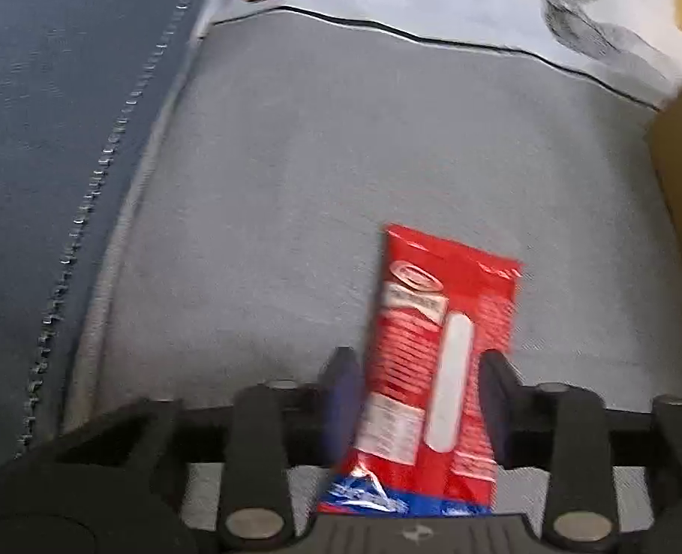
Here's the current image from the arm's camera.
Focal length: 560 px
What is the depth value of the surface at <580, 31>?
37 centimeters
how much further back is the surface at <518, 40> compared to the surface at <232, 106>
6 centimeters
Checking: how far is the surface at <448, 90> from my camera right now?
31 centimeters
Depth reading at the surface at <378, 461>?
20 centimeters
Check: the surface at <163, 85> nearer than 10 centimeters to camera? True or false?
false
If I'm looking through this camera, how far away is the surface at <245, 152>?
27 centimeters
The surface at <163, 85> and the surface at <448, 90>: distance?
16 centimeters
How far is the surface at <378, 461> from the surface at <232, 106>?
19 centimeters
